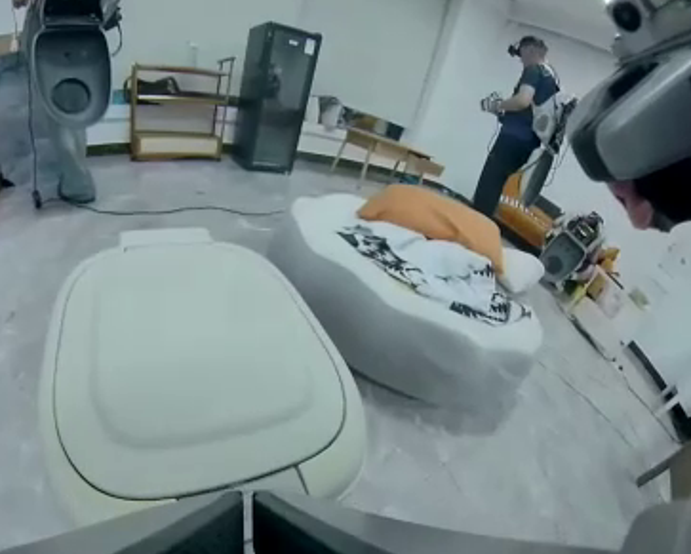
Input: please estimate depth for point (349,151)
Answer in meters.
Output: 3.36
Input: Does point (269,193) appear deeper in the image than point (433,141)? Reply YES or NO.
Output: NO
Input: Can you tell how far point (389,115) is from the camera, in meters?
Output: 3.63
